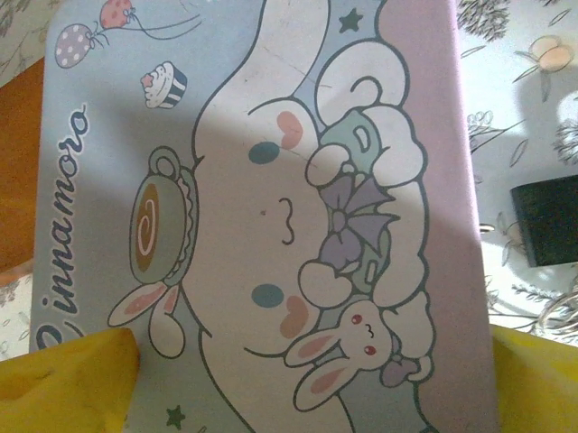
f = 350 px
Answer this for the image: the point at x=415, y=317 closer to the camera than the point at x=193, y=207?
Yes

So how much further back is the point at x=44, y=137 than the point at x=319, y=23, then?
3.2 cm

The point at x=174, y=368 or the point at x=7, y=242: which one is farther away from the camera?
The point at x=7, y=242

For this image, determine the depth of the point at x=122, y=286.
9.7 cm

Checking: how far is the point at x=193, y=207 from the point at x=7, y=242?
18.8 cm

